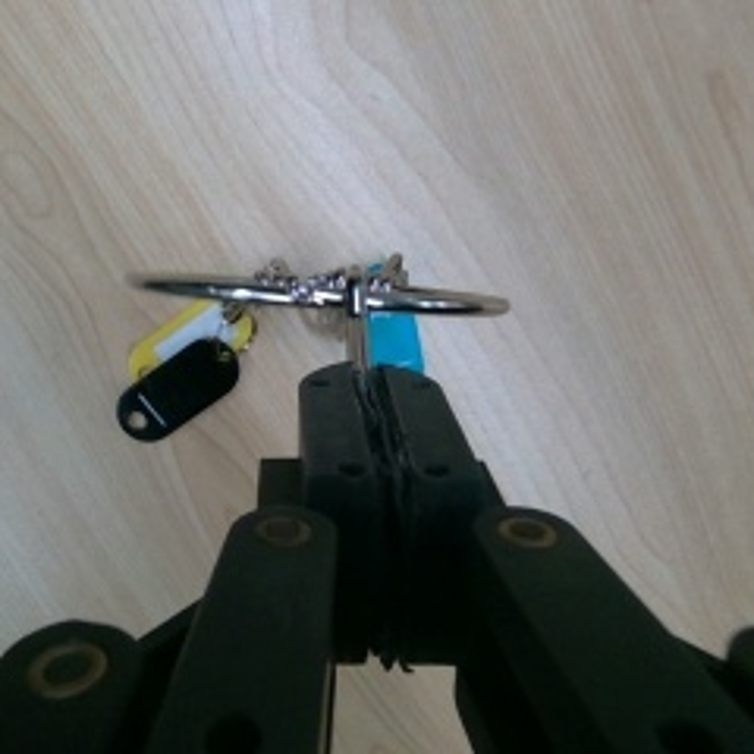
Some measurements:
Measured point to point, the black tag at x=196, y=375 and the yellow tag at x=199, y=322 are 2 cm apart.
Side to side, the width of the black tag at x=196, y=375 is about 2 cm.
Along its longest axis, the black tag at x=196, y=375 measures 5 cm.
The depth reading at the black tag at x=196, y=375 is 23 cm.
